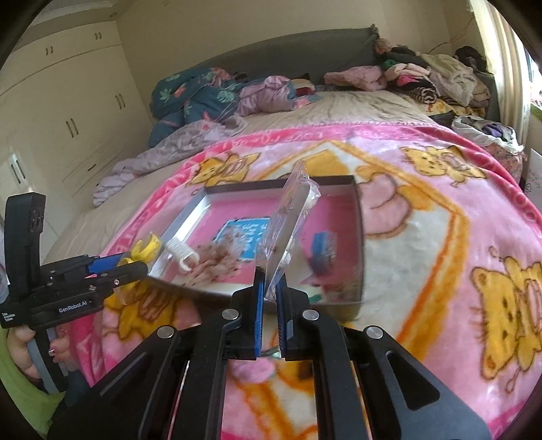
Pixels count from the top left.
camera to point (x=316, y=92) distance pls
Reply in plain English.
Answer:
It's roughly 1384 mm from the lens.
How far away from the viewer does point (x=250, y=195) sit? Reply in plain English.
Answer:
About 398 mm from the camera.
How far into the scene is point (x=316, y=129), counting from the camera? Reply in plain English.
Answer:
It's 638 mm away.
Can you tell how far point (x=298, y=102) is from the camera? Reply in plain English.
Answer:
Roughly 1070 mm.
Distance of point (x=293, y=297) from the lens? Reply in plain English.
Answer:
90 mm, roughly.
